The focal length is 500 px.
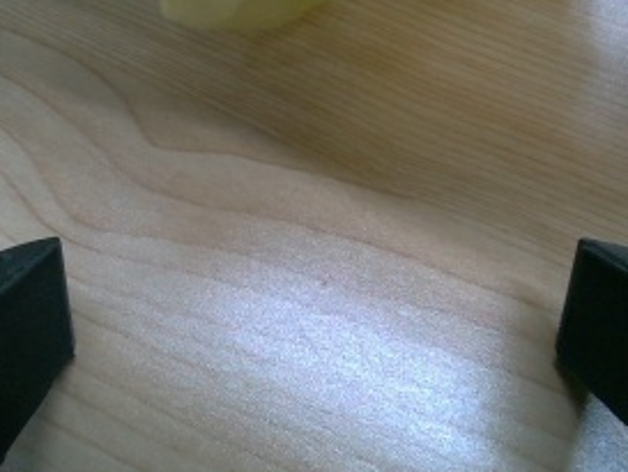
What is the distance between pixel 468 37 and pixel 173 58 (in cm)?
8.0

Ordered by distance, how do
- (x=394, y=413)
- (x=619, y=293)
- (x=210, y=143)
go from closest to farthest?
(x=619, y=293) → (x=394, y=413) → (x=210, y=143)

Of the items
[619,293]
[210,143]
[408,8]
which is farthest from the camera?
[408,8]

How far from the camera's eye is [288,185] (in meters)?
0.116

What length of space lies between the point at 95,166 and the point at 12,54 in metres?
0.045

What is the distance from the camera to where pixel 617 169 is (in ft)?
0.411

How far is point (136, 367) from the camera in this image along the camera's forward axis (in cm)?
9.6

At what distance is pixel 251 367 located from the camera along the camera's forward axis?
9.9cm

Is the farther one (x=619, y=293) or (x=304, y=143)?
(x=304, y=143)

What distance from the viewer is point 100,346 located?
0.319ft

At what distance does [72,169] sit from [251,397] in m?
0.067

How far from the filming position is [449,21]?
141 mm

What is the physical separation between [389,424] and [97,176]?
83 mm

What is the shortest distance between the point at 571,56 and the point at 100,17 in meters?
0.128

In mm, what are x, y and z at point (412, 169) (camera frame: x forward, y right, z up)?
(121, 23, 16)

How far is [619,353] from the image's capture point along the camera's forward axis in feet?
0.257

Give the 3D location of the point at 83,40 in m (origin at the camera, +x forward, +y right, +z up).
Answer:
(0.129, -0.062, 0.053)

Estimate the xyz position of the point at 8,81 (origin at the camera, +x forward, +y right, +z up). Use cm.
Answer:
(12.1, -7.9, 4.0)

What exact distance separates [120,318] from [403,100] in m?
0.086

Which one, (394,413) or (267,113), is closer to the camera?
(394,413)

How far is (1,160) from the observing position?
0.368 feet

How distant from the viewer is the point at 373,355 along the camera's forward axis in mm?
102
